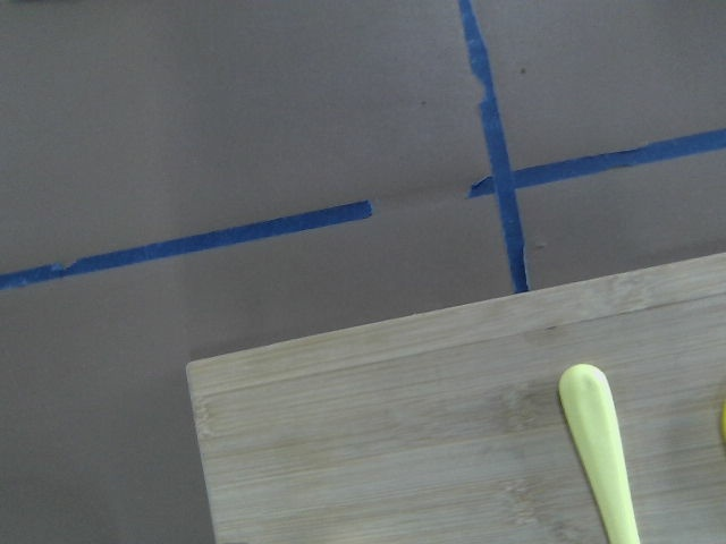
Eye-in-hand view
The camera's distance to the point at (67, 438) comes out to 31.9 cm.
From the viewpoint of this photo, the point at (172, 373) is 30.9 cm away.
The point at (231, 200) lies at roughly 30.8 cm from the camera.
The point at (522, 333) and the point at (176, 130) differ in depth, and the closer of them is the point at (522, 333).
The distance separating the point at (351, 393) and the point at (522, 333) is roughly 9.2 cm.
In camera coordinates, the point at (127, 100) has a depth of 32.3 cm.
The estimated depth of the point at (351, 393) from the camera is 27.3 cm.
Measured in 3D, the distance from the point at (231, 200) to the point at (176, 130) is 5.6 cm.
